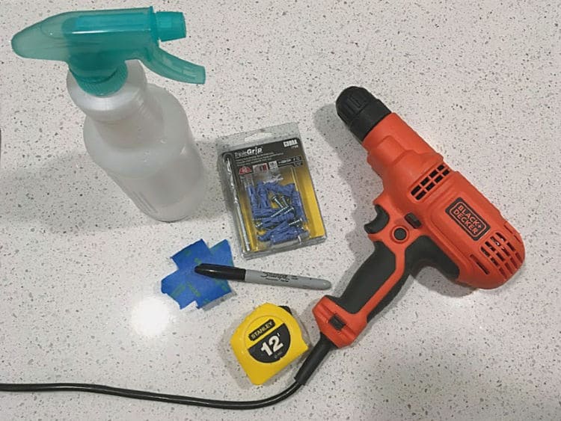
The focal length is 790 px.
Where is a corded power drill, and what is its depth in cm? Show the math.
Pixel: (411, 225)
Opposite edges: (303, 382), (428, 146)
Span in pixels = √((428 - 303)² + (382 - 146)²) = 267 px
True span ≈ 25.0 cm
Distance from the camera = focal length · true span / span in pixels = 790 · 25.0 / 267 = 74.0 cm
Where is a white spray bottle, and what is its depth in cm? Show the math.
Pixel: (127, 100)
Opposite edges: (81, 12), (188, 214)
Span in pixels = √((188 - 81)² + (214 - 12)²) = 229 px
True span ≈ 17.7 cm
Distance from the camera = focal length · true span / span in pixels = 790 · 17.7 / 229 = 61.1 cm
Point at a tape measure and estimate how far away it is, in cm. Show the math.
Pixel: (267, 342)
Opposite edges: (247, 376), (288, 308)
Span in pixels = √((288 - 247)² + (376 - 308)²) = 79 px
True span ≈ 7.4 cm
Distance from the camera = focal length · true span / span in pixels = 790 · 7.4 / 79 = 74.0 cm
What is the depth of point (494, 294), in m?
0.79
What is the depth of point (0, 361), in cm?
76.5
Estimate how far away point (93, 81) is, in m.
0.59
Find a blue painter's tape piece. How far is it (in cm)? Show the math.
Pixel: (194, 281)
Opposite edges: (175, 300), (227, 240)
Span in pixels = √((227 - 175)² + (300 - 240)²) = 79 px
True span ≈ 7.8 cm
Distance from the camera = focal length · true span / span in pixels = 790 · 7.8 / 79 = 78.0 cm
